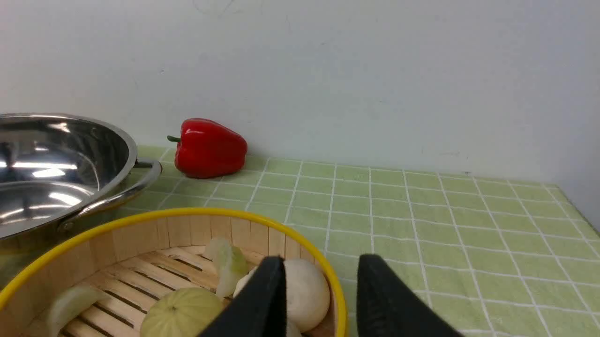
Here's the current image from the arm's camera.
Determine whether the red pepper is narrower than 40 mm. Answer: no
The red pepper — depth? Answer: 524 mm or so.
